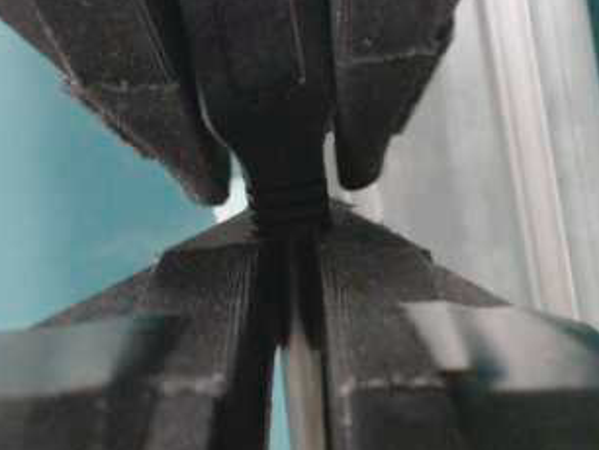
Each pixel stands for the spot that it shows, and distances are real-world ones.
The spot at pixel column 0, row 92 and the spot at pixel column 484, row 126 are 92mm apart.
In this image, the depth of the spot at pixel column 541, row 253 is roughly 214mm.
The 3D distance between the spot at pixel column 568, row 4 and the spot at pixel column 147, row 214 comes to 86mm.
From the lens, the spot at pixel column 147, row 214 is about 241mm away.
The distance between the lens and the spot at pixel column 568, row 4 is 216mm.
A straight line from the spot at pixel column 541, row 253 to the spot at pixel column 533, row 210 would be 7mm long.
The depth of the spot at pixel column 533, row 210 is 214mm.
